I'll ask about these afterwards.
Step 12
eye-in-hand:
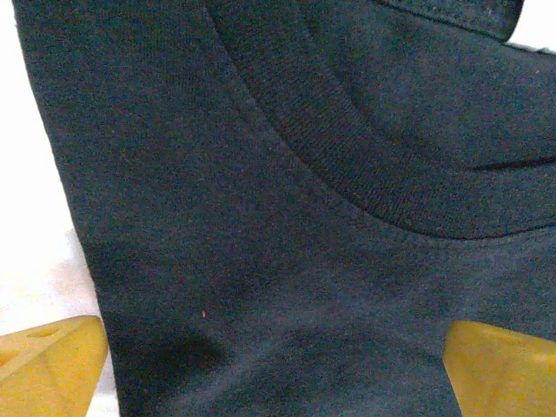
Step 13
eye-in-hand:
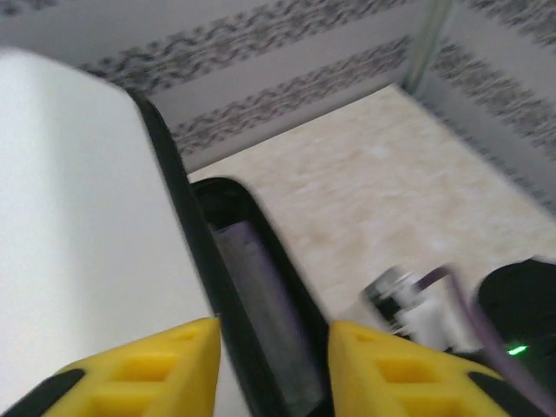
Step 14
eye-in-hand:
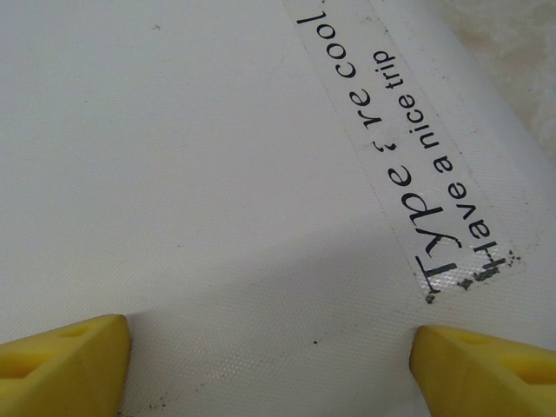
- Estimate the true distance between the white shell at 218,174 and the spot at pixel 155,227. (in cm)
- 2.7 cm
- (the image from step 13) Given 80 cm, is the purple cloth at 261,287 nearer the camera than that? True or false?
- True
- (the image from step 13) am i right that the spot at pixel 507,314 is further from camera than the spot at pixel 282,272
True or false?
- False
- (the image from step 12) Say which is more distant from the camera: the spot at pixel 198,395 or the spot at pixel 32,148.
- The spot at pixel 198,395
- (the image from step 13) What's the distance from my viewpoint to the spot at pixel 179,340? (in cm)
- 7.6 cm
